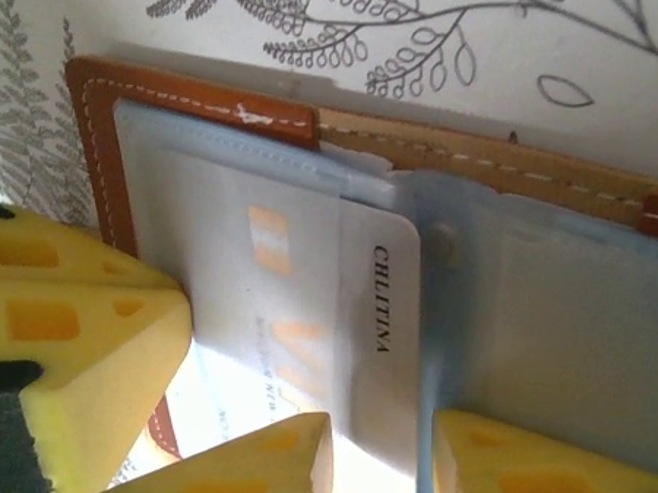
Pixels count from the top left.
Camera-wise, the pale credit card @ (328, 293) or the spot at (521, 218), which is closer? spot at (521, 218)
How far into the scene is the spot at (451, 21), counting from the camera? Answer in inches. 3
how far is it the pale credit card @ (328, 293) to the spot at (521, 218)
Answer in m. 0.03
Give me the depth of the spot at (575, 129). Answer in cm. 6
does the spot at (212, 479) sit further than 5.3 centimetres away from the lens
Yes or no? yes
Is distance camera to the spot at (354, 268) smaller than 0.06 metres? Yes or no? no
